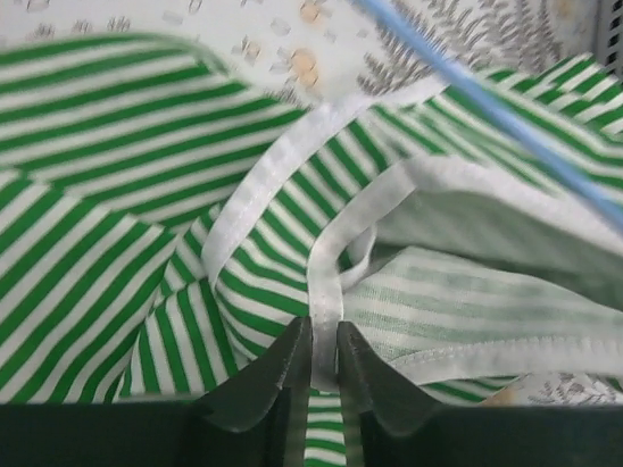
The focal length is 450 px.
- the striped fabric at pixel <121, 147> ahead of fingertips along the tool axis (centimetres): 7.8
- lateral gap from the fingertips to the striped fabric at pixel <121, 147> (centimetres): 8.6 to the left
